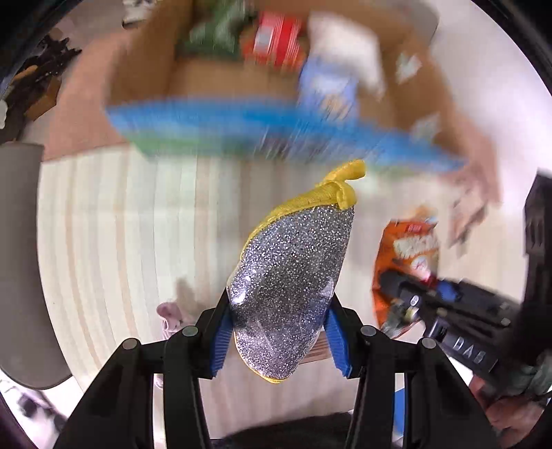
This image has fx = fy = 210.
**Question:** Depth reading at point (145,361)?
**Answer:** 59 mm

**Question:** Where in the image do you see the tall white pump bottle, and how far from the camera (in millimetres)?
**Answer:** no tall white pump bottle in this image

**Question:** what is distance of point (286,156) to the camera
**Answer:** 215 mm

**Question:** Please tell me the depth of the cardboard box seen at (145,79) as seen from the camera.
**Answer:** 122 mm

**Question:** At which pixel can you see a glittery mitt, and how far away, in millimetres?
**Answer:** (290,276), 87 mm

